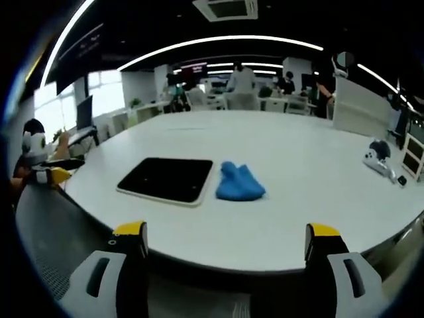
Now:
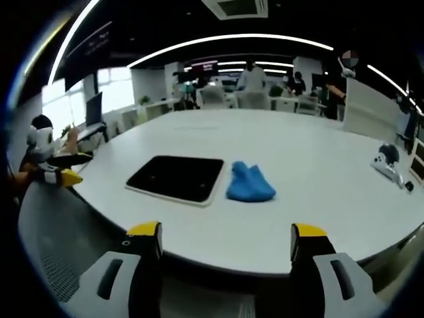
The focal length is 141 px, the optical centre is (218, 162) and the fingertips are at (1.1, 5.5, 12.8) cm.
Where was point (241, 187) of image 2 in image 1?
[230, 186]
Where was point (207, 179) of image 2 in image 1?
[197, 180]
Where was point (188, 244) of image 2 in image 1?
[178, 244]
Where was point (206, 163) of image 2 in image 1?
[195, 164]
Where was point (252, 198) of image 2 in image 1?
[242, 197]
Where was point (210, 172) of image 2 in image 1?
[199, 173]
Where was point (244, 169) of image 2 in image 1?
[233, 169]
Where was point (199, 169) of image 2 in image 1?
[189, 170]
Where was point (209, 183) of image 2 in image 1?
[199, 184]
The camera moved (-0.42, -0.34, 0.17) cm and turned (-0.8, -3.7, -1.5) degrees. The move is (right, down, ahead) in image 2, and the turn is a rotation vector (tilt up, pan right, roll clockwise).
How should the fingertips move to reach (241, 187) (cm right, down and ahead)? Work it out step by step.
Same point in image 1: (230, 186)
Lens distortion: small
With the camera's turn undone = (230, 186) rotated by (0.8, 3.7, 1.5) degrees = (239, 185)
Shift in x = 239 - 241 = -2 px, too small to triangulate
Estimated depth ≈ 25.7 cm
Right of the camera = (x - centre x) × depth / focal length = (241 - 218) × 25.7 / 141 = 4.2 cm
Down from the camera = (y - centre y) × depth / focal length = (187 - 162) × 25.7 / 141 = 4.6 cm
From the fingertips = (right, down, depth) - fingertips = (4.2, 4.6, 25.7) - (1.1, 5.5, 12.8) = (3.1, -0.9, 12.9) cm
Would the fingertips close on that exact spot? no
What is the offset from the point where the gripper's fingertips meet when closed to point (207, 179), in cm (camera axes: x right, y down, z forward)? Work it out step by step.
Same point in image 1: (197, 180)
Lens distortion: small
With the camera's turn undone = (197, 180) rotated by (0.8, 3.7, 1.5) degrees = (206, 177)
Shift in y = 177 - 179 = -2 px, too small to triangulate
Estimated depth ≈ 29.7 cm
Right of the camera = (x - centre x) × depth / focal length = (207 - 218) × 29.7 / 141 = -2.3 cm
Down from the camera = (y - centre y) × depth / focal length = (179 - 162) × 29.7 / 141 = 3.6 cm
From the fingertips = (right, down, depth) - fingertips = (-2.3, 3.6, 29.7) - (1.1, 5.5, 12.8) = (-3.4, -1.9, 16.9) cm
Would the fingertips close on that exact spot? no
